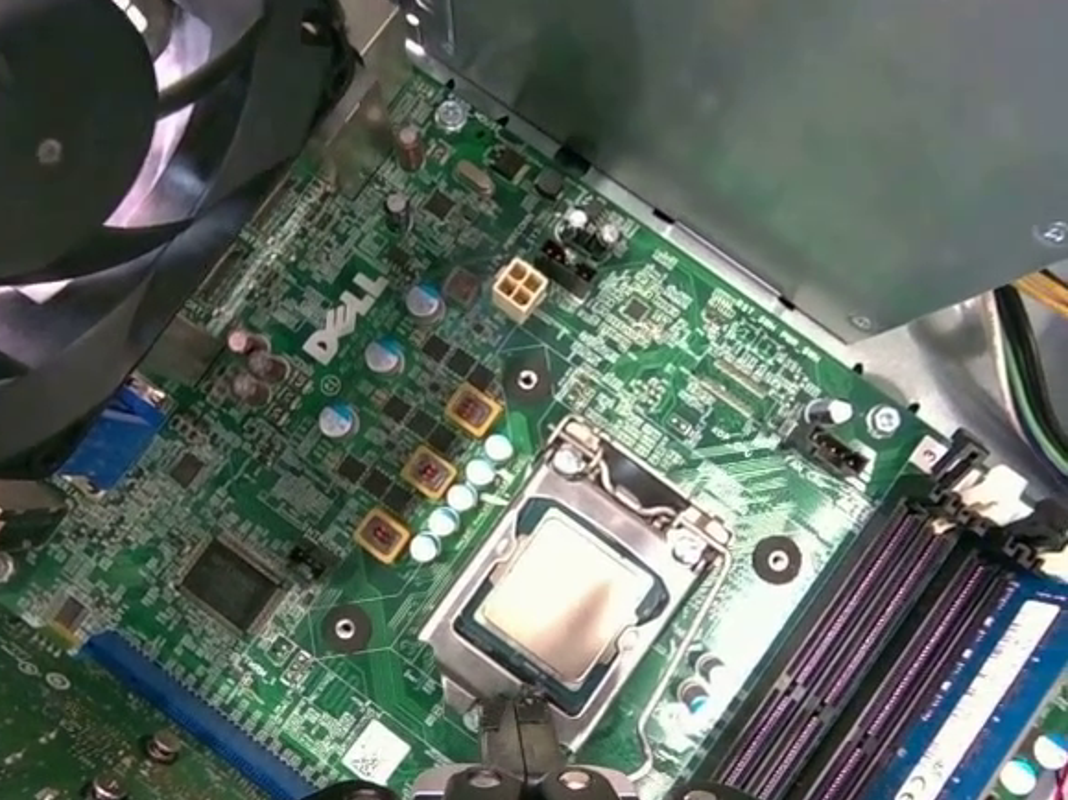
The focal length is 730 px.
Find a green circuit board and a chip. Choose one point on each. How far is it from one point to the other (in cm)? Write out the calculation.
Green circuit board: pixel (668, 358), depth ~ 18.3 cm
Chip: pixel (225, 583), depth ~ 17.7 cm
Gap across the image ~ 12.2 cm
Depth gap = 18.3 - 17.7 = 0.6 cm
Total distance = sqrt(gap across the image**2 + depth gap**2) = sqrt(12.2**2 + 0.6**2) = 12.2 cm
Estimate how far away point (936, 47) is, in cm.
10.2
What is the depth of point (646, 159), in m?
0.176
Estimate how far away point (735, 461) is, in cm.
18.1
